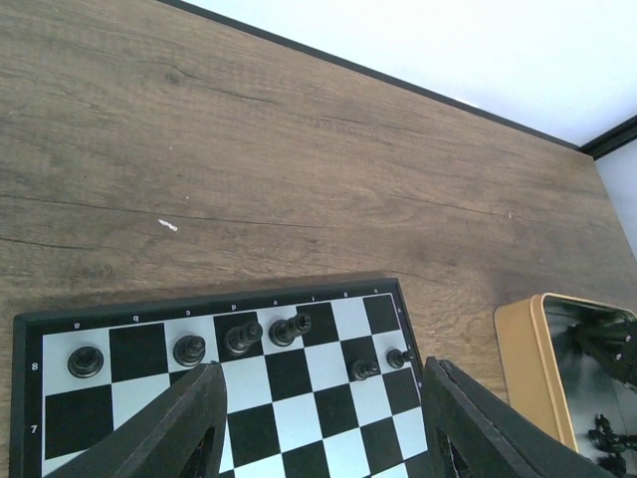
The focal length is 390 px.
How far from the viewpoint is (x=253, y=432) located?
24.9 centimetres

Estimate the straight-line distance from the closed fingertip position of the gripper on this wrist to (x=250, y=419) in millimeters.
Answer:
182

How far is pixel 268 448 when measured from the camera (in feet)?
0.819

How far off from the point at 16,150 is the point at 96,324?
13.7 centimetres

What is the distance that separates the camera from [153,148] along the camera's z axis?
1.023 ft

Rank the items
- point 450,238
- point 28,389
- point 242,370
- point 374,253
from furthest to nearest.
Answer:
point 450,238, point 374,253, point 242,370, point 28,389

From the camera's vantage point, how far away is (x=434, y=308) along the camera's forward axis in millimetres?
388

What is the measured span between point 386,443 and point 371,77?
0.433 meters

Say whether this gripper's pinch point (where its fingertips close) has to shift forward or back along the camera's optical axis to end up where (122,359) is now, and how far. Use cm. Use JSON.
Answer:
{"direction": "forward", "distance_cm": 13.6}

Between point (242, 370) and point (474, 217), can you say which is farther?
point (474, 217)

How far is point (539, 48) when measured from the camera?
0.527 m

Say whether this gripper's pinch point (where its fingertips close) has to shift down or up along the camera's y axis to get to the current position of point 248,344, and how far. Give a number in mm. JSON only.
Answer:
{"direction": "down", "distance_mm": 33}

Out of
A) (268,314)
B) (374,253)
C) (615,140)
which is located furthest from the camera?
(615,140)

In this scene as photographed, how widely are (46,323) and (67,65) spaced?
20.9 cm

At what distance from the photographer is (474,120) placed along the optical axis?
566mm

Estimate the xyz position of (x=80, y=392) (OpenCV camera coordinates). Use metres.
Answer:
(-0.135, 0.084, 0.215)

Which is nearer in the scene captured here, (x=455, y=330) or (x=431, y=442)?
(x=431, y=442)

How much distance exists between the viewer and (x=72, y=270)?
25.1cm

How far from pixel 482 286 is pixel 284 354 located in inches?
10.22

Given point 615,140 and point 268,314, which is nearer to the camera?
point 268,314

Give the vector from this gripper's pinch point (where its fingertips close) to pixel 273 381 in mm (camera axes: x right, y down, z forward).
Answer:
(-35, 61, 173)

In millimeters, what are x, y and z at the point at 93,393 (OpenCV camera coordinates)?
(-129, 85, 217)

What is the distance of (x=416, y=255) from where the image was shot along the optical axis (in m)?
0.404

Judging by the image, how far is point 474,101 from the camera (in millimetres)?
611

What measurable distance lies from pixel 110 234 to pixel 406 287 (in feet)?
0.853

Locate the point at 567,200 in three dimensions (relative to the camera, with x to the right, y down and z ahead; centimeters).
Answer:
(38.6, -6.6, 60.8)

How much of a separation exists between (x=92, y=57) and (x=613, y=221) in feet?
2.537
